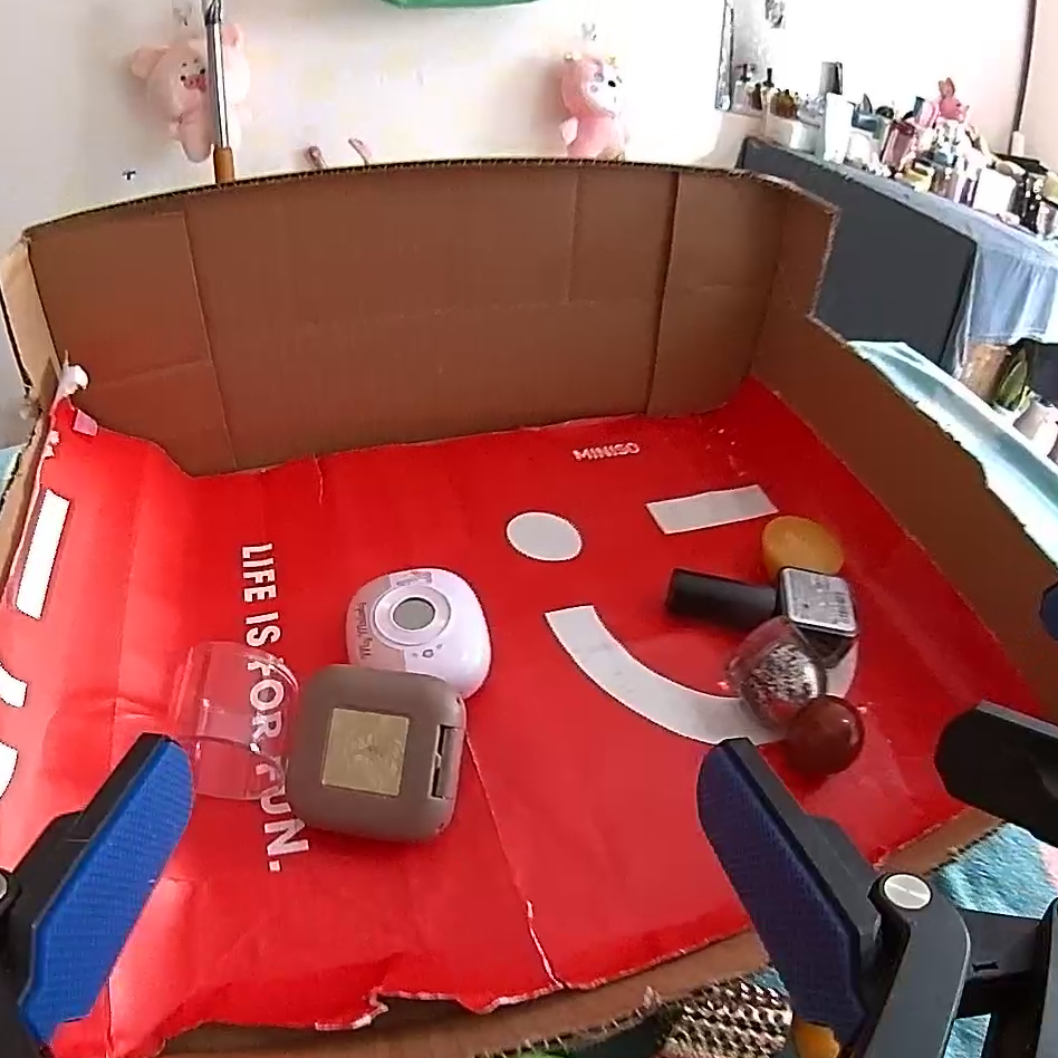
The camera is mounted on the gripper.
Not the length, the width: how wide is the taupe square compact at 381,738?
A: 4.8 centimeters
B: 7.0 centimeters
Answer: A
Tell me which of the wide cardboard box at 276,319 and the taupe square compact at 381,738 sits nearer to the lens.
A: the taupe square compact
B: the wide cardboard box
Answer: A
